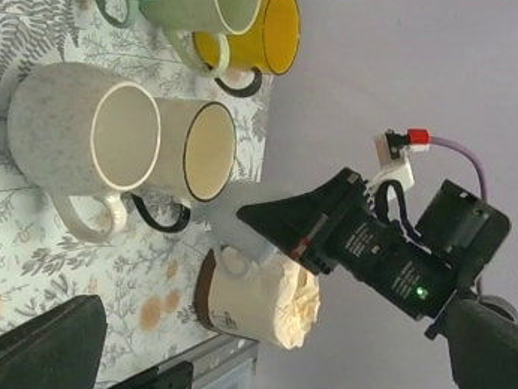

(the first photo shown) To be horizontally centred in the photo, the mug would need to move right.
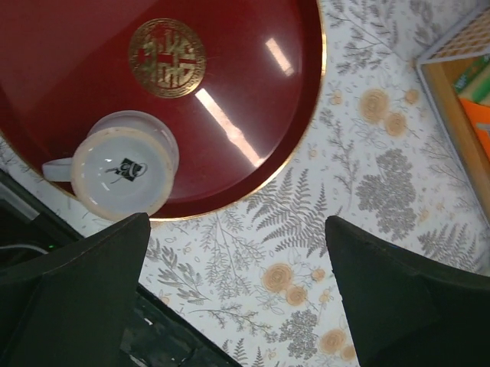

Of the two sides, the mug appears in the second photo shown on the left.
